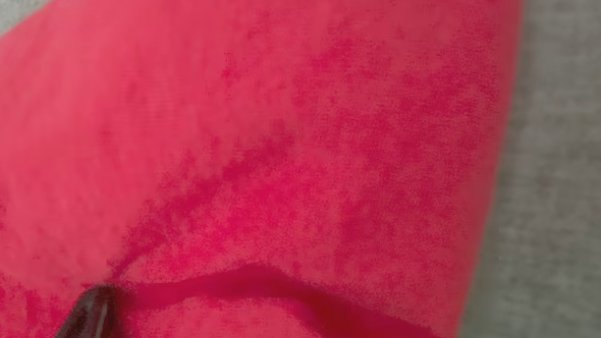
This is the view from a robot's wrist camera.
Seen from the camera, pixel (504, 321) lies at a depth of 8.5 cm.
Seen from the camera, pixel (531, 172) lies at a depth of 8.8 cm.
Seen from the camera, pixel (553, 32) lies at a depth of 9.2 cm.
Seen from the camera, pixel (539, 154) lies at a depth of 8.9 cm.
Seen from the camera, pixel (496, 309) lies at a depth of 8.6 cm.
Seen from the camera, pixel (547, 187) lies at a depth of 8.7 cm.
